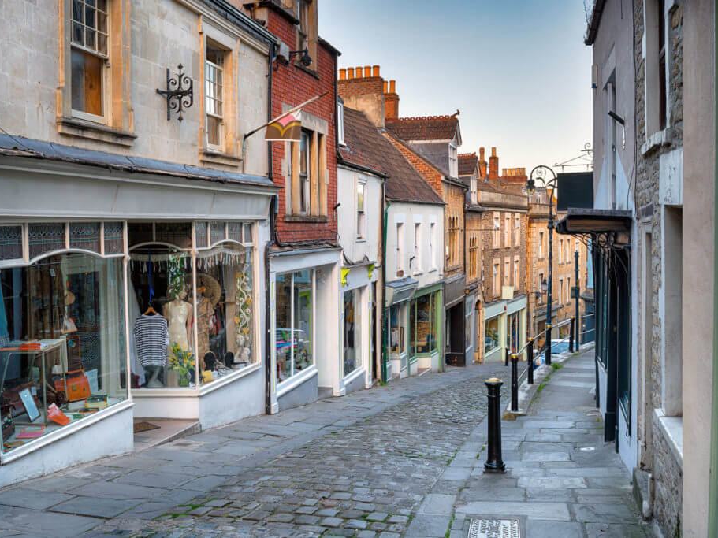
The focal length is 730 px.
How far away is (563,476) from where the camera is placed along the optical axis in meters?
8.32

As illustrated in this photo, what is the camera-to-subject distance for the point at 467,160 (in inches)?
1327

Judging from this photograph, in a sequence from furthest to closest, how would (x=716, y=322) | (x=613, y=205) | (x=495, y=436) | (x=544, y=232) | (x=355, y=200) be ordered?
(x=544, y=232) > (x=355, y=200) > (x=613, y=205) > (x=495, y=436) > (x=716, y=322)

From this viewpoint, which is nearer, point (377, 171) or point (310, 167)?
point (310, 167)

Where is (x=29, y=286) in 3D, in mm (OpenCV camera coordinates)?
(-3338, 175, 7310)

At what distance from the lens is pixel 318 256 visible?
1527 centimetres

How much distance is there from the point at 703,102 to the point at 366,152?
18.9m

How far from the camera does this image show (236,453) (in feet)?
30.3

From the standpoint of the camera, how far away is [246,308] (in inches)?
484

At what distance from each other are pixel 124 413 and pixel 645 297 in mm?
6041

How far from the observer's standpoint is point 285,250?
1336cm

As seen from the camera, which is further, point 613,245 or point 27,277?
point 613,245

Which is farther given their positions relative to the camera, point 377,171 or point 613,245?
point 377,171

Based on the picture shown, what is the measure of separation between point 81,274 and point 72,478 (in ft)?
7.41

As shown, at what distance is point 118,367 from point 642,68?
6919 millimetres

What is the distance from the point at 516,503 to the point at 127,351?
499 centimetres

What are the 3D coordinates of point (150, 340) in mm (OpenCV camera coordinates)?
(-3002, 1034, 10447)

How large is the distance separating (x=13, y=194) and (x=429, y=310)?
20545 millimetres

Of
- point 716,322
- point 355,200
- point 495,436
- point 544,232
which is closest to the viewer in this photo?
point 716,322

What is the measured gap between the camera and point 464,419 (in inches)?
510

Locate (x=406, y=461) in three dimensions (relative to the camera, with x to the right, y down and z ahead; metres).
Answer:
(0.59, 2.42, 9.18)

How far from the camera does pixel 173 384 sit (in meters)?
10.6

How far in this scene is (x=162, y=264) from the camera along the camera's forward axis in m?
10.6
